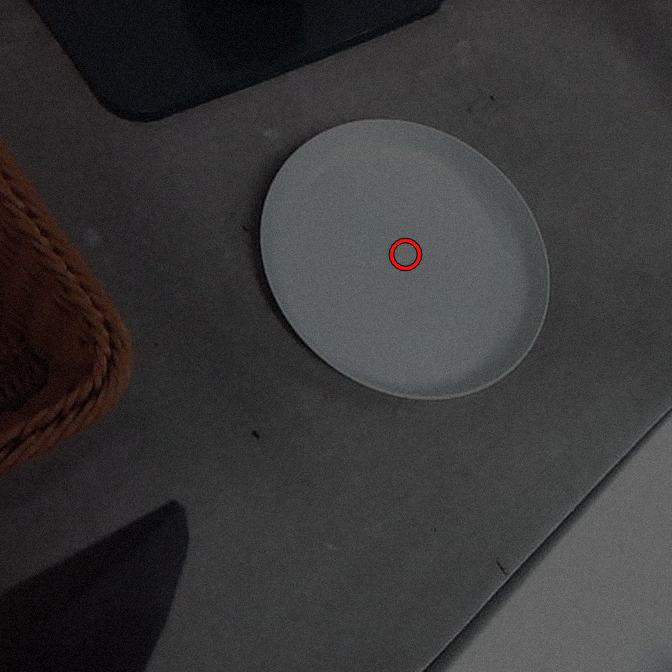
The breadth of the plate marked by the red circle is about 7.4 inches.
